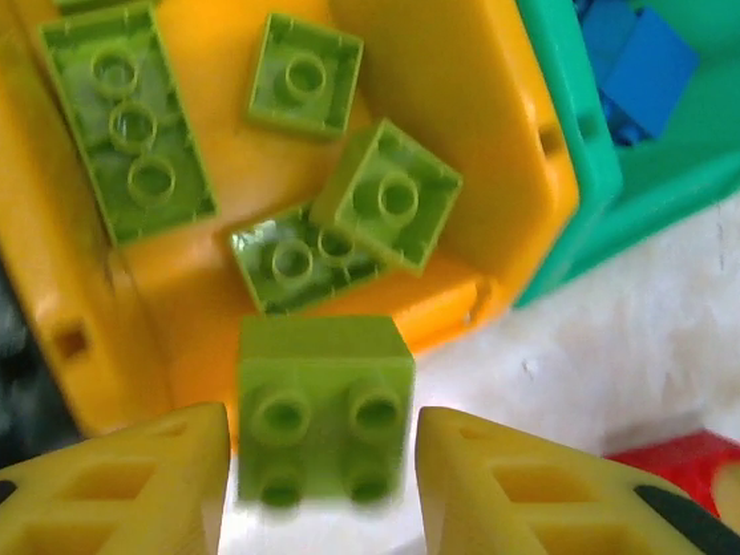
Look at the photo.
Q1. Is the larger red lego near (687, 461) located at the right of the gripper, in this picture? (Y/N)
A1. Y

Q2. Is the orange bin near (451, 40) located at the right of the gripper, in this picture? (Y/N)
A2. Y

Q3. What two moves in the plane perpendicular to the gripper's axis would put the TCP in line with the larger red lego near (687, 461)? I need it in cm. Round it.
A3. right by 16 cm, down by 11 cm

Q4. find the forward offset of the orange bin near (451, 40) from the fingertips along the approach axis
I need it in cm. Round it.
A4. 7 cm

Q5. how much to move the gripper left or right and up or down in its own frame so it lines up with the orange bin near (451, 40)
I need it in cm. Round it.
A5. right by 3 cm, up by 6 cm

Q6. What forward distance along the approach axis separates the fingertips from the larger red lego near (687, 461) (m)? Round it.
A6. 0.09 m

